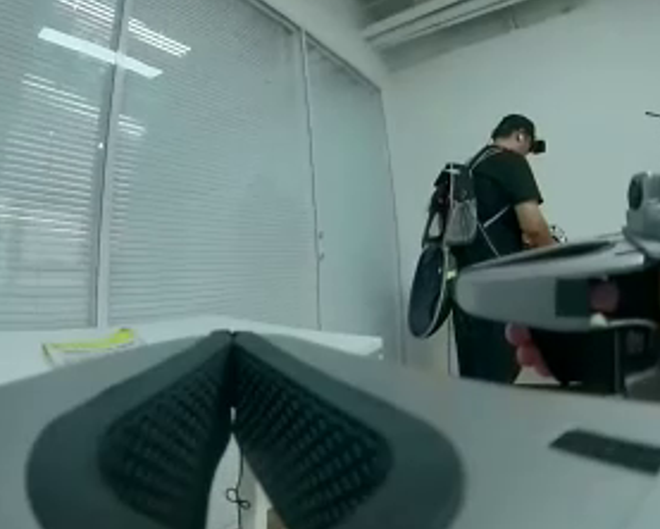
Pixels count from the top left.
- How much extra depth does point (x=210, y=36) have over point (x=22, y=196)? A rough figure will do. Reply in plain English.
- Something like 47 cm.
- Check if point (x=163, y=334) is closer to camera than point (x=408, y=284).
- Yes
- Is point (x=322, y=20) more remote from the camera than point (x=227, y=137)?
- Yes
- How far from the camera would you say point (x=151, y=218) is? A rough figure will do. Reply in plain English.
- Approximately 95 cm.
